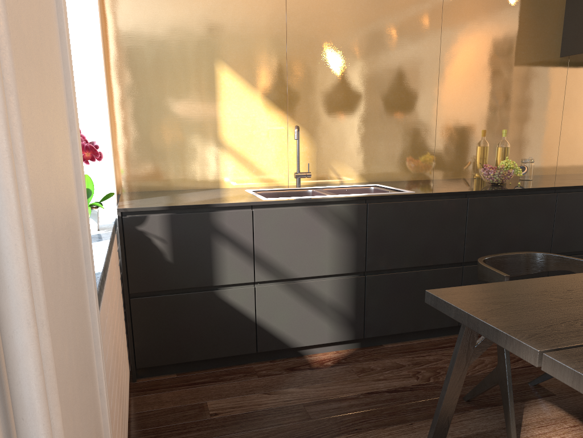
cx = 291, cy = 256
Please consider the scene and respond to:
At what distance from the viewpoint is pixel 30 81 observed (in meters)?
0.71

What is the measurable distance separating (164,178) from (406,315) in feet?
5.45

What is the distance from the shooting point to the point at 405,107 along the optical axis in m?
3.40

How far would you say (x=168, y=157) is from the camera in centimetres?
303

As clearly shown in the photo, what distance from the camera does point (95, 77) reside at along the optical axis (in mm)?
2400

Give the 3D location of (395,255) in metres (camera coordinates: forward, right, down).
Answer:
(2.83, 0.59, -0.01)

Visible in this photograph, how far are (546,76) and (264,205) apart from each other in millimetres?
2502

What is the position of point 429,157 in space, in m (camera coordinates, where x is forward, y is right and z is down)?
(3.53, 0.97, -0.70)

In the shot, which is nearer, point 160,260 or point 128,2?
point 160,260

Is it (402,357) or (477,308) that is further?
(402,357)

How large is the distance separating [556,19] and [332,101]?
1.79m

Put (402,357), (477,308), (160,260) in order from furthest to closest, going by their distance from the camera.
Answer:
(402,357)
(160,260)
(477,308)

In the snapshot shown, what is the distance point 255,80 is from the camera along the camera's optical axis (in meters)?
3.08

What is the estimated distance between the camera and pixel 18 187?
1.51 ft

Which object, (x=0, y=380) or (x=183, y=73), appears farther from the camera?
(x=183, y=73)

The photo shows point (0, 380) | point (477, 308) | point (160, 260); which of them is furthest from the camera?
point (160, 260)

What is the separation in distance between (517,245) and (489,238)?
0.70 feet

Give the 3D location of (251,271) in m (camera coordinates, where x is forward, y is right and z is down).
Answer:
(2.60, -0.20, 0.07)

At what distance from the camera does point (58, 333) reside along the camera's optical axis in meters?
0.76

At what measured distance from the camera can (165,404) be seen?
7.70 feet

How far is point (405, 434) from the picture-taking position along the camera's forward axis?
82.2 inches

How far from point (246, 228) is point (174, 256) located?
0.38m

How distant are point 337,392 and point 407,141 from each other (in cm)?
187
